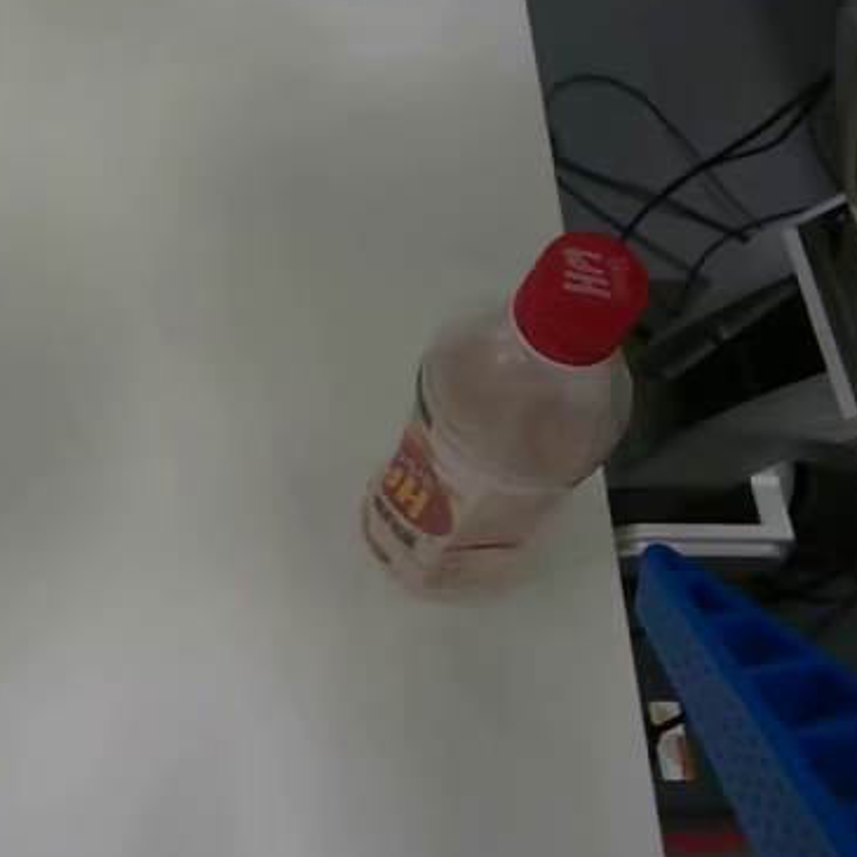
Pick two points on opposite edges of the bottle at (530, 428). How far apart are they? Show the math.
Real span ≈ 6.3 cm
Endpoints: (434, 340), (583, 476)
Apparent span = √((583 - 434)² + (476 - 340)²) = 202 px
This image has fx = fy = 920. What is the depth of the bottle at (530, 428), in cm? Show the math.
Depth = focal length · real span / apparent span = 920 · 6.3 / 202 = 28.7 cm
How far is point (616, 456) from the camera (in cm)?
83.7
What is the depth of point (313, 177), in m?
0.527
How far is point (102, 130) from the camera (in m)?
0.531
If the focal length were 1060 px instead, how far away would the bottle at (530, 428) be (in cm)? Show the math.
Depth = focal length · real span / apparent span = 1060 · 6.3 / 202 = 33.1 cm
